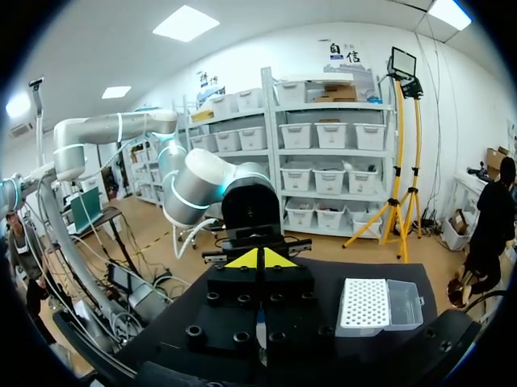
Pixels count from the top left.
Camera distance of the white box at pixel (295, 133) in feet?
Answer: roughly 4.8 ft
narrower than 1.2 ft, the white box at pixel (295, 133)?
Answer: yes
